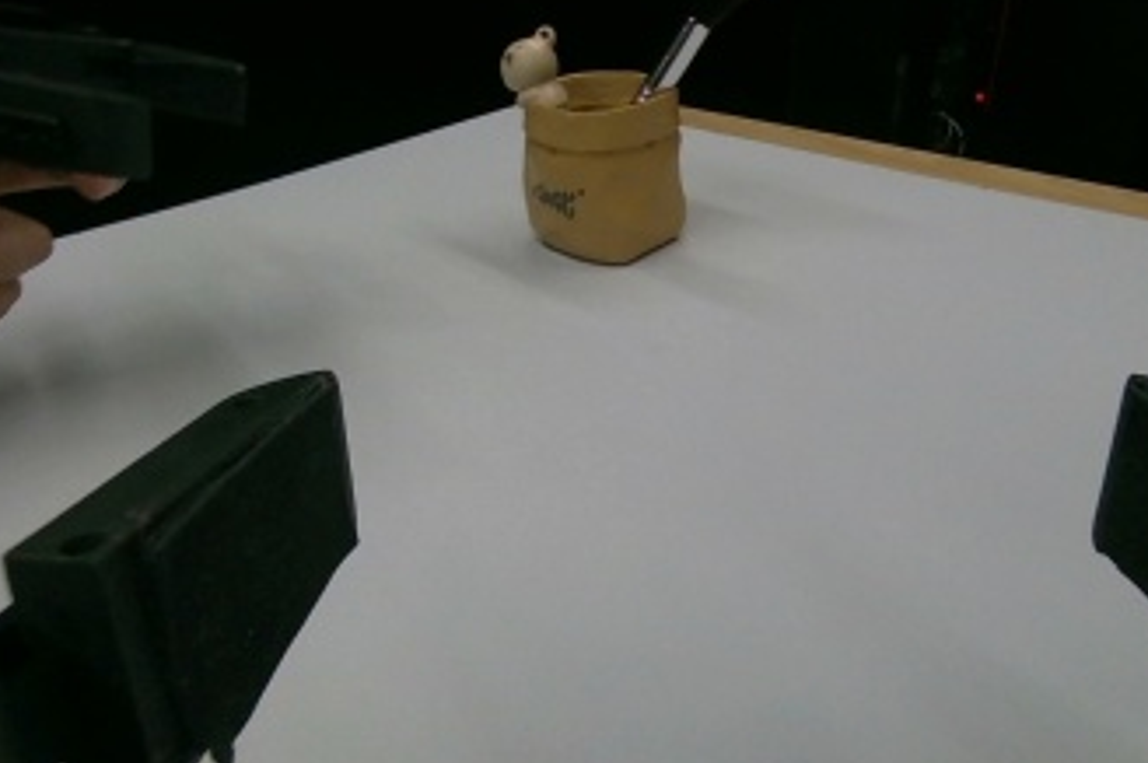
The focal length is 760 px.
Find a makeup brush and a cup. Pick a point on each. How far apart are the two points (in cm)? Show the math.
Makeup brush: pixel (708, 8), depth: about 34.2 cm
Cup: pixel (600, 176), depth: about 35.4 cm
Difference in the image plane: about 8.9 cm
Depth difference = 35.4 - 34.2 = 1.2 cm
Total distance = sqrt(difference in the image plane^2 + depth difference^2) = sqrt(8.9^2 + 1.2^2) = 9.0 cm
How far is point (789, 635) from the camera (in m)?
0.192
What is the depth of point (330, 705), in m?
0.185
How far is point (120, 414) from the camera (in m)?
0.294
